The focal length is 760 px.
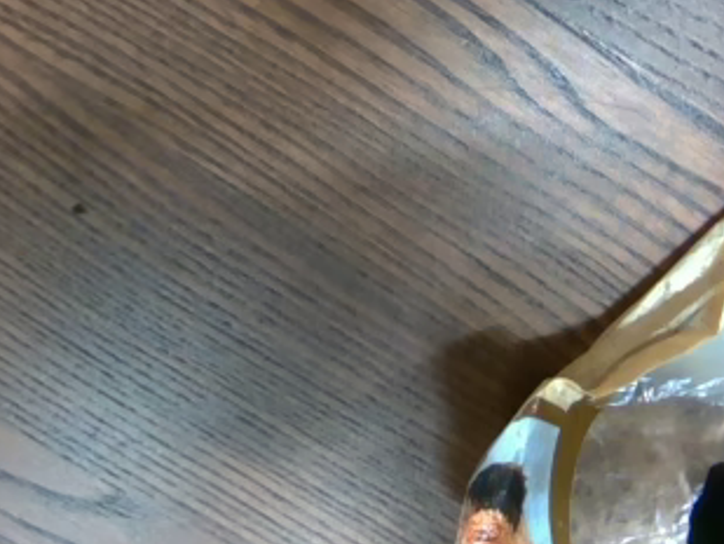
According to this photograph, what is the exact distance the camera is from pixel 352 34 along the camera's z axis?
0.572 feet

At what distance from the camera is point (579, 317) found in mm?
193

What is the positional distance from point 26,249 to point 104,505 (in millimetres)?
74

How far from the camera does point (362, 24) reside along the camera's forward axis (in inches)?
6.84

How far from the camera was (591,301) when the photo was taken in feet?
0.629

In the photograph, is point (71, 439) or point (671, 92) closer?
point (671, 92)

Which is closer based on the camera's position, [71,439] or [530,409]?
[530,409]

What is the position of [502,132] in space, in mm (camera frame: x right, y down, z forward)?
(33, -33, 180)

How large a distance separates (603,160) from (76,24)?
129mm

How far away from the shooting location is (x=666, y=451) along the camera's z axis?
0.606 ft

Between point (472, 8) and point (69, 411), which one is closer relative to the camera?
point (472, 8)

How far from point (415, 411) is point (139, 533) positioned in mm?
85

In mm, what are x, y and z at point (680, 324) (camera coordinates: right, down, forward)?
(78, 13, 192)

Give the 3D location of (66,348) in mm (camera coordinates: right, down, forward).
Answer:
(-78, 20, 197)

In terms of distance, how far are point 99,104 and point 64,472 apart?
0.101 metres

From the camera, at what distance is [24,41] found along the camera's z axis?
0.175 metres

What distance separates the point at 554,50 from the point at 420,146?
0.123 ft

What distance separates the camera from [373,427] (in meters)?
0.202

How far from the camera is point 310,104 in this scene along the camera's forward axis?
0.587 feet

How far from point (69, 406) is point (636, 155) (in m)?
0.158

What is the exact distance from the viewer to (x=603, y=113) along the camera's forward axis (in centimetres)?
17.9
